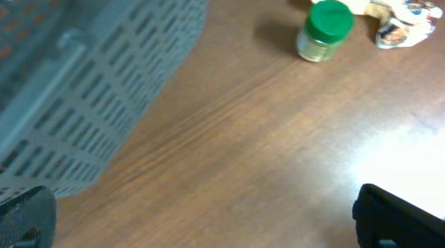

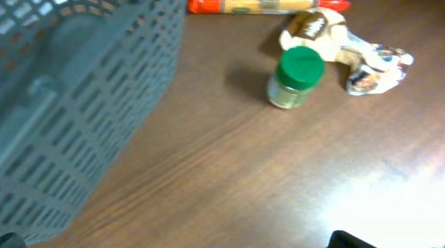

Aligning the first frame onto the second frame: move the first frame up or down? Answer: down
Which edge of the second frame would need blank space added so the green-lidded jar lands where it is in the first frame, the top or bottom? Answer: bottom
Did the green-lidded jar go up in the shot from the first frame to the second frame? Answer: no
